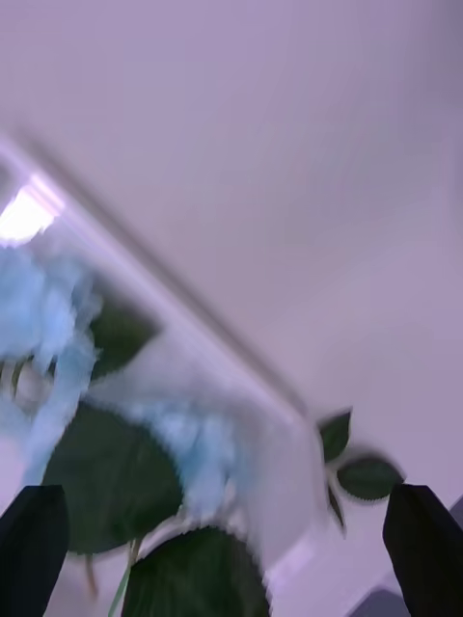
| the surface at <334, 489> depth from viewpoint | 36 cm |
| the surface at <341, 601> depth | 39 cm |
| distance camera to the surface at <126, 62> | 29 cm |
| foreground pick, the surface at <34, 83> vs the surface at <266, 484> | The surface at <34, 83> |
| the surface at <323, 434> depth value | 35 cm |
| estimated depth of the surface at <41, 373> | 32 cm |
